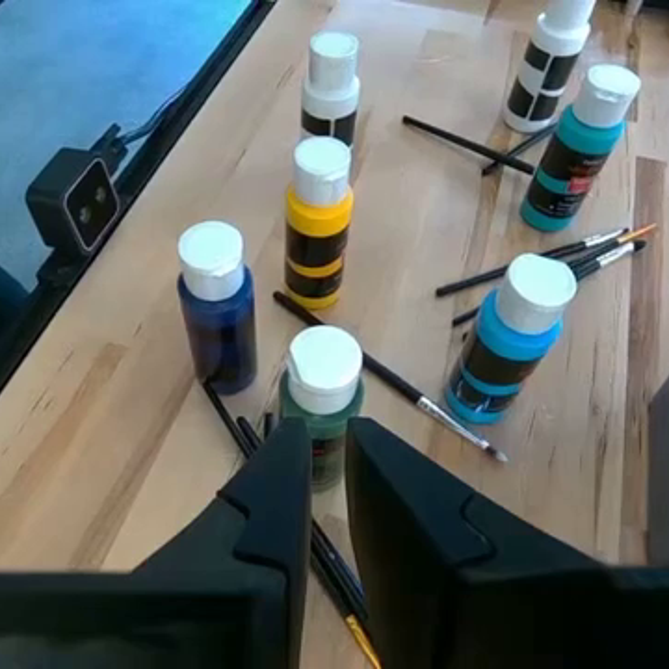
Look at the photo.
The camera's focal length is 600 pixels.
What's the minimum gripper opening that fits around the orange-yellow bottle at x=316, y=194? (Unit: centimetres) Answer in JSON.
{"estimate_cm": 3.1}
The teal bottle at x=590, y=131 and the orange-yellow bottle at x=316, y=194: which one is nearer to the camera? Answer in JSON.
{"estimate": "orange-yellow bottle"}
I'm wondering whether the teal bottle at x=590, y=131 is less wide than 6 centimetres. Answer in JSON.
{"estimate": true}
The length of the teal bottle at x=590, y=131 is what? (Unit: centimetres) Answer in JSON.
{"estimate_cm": 10.0}
